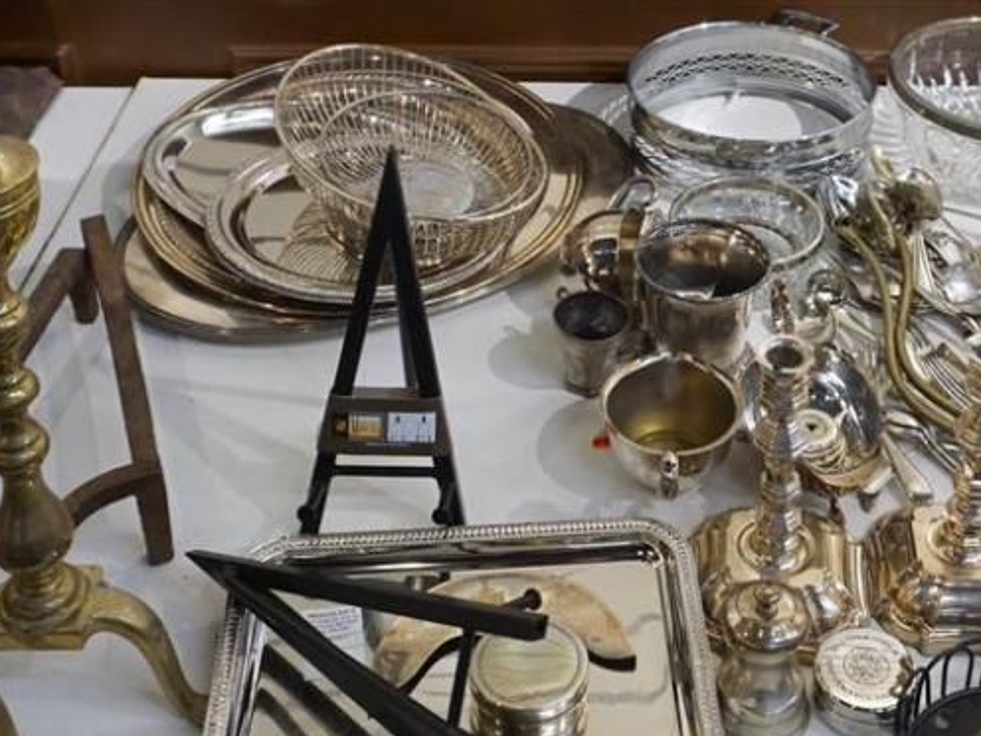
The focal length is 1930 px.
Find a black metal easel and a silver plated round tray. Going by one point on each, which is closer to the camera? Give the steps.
Black metal easel: pixel (386, 408), depth ≈ 133.1 cm
Silver plated round tray: pixel (538, 238), depth ≈ 168.7 cm
Comparison: 133.1 < 168.7
Answer: black metal easel
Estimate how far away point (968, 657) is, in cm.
130.0
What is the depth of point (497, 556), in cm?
136.3
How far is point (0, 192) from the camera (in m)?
1.021
